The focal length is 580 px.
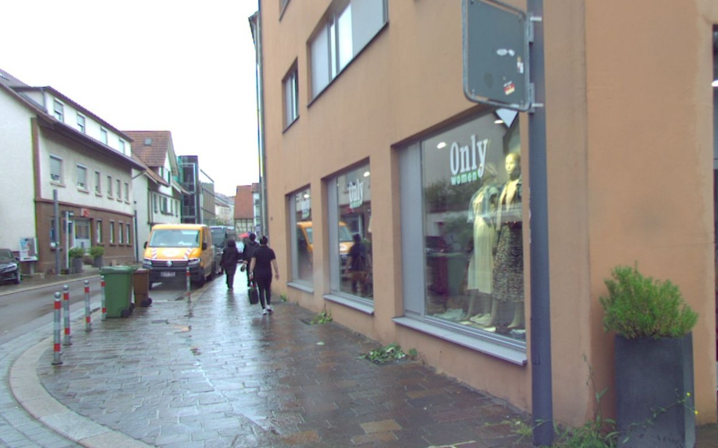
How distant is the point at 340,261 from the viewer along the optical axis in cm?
1060

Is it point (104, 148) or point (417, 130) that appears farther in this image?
point (104, 148)

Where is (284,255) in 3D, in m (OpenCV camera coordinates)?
(-1.93, 0.81, 15.11)

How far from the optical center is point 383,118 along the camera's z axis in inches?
307

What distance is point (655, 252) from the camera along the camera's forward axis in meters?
4.04

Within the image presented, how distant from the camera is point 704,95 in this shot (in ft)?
13.8

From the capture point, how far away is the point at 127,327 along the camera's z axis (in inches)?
461

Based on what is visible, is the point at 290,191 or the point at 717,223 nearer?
the point at 717,223

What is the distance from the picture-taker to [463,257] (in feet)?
24.5

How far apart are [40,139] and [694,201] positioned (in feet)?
95.1

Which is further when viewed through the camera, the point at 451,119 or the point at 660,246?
the point at 451,119

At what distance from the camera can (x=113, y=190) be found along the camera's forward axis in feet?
124

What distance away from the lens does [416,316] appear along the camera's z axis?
23.7ft

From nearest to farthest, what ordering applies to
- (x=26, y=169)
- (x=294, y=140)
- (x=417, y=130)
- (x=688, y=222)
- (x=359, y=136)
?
(x=688, y=222), (x=417, y=130), (x=359, y=136), (x=294, y=140), (x=26, y=169)

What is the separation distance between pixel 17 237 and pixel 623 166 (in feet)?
93.9

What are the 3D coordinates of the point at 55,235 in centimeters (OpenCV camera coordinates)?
(-1493, 57, 2873)

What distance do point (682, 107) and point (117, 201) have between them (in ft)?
130

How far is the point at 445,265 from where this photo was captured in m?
7.92

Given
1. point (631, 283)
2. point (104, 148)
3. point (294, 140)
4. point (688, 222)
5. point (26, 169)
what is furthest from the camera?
point (104, 148)

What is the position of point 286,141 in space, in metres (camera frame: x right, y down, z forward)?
(-1.80, -1.98, 14.47)

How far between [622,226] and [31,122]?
28900 millimetres

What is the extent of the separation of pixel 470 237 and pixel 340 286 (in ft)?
12.4

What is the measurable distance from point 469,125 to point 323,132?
5415mm
